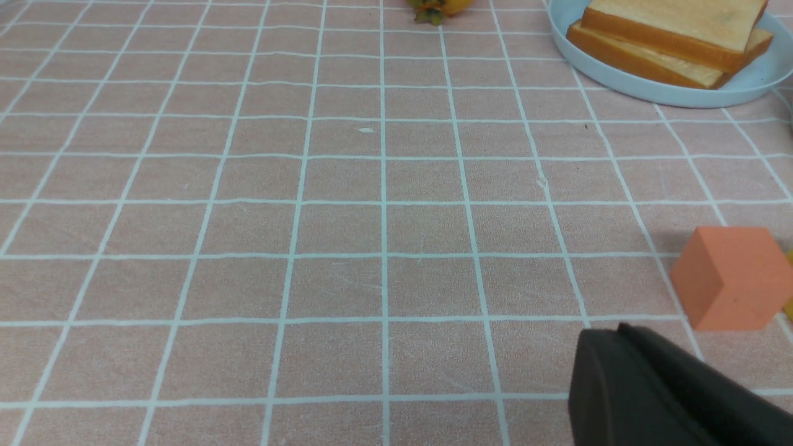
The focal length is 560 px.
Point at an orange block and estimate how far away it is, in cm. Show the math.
Position in the image: (725, 279)
Edges: (731, 227), (731, 331)
Apparent span = 331 - 227 = 104 px
True span: about 4.9 cm
Distance from the camera = focal length * true span / apparent span = 560 * 4.9 / 104 = 26.4 cm
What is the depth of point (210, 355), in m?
0.246
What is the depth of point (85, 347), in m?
0.246
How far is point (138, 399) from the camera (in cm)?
23.1
